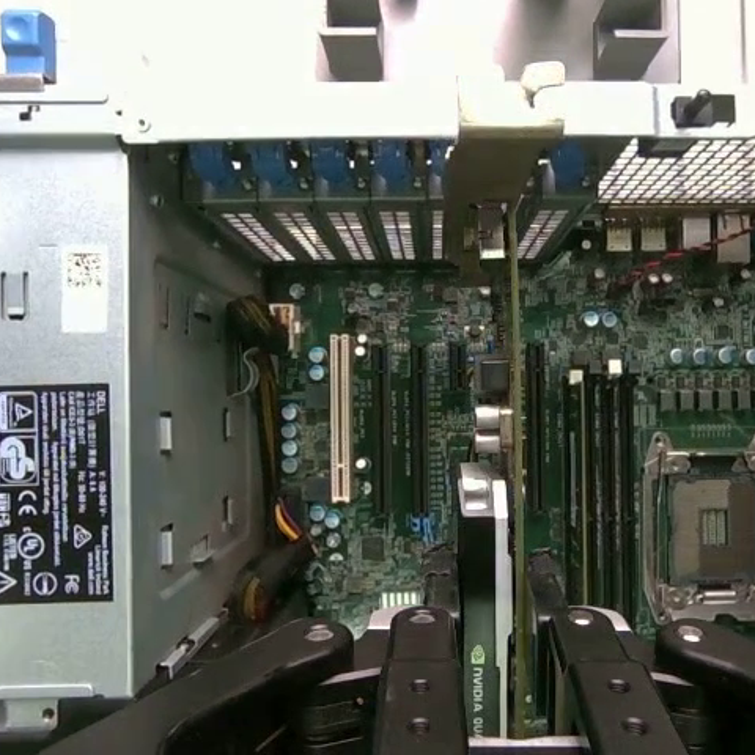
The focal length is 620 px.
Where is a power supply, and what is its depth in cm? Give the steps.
Pixel: (46, 474)
Edge pixels: (106, 140), (106, 696)
Size in the image = 696 - 140 = 556 px
Actual size ≈ 16.4 cm
Distance = focal length · actual size / size in the image = 620 · 16.4 / 556 = 18.3 cm
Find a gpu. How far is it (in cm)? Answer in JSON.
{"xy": [485, 584], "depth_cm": 13.1}
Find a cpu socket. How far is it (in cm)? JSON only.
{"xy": [714, 527], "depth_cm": 32.8}
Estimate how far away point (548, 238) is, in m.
0.281
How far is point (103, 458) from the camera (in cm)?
18.1
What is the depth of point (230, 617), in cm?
25.3
